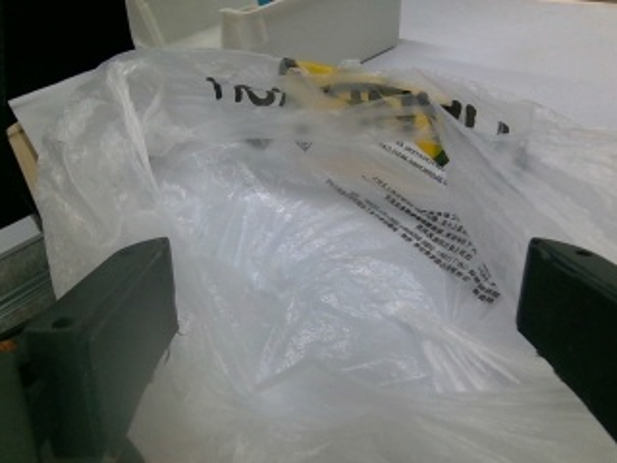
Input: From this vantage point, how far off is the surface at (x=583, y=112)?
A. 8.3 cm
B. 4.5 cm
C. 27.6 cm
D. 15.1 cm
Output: C
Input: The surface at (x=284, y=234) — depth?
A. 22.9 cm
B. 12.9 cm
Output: A
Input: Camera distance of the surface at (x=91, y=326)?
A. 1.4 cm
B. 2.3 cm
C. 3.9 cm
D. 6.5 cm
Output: D
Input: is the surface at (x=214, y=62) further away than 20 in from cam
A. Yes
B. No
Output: B
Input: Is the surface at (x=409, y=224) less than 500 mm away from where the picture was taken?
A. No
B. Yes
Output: B
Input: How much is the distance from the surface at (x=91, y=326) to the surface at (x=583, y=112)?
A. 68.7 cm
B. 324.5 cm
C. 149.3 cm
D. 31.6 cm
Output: D
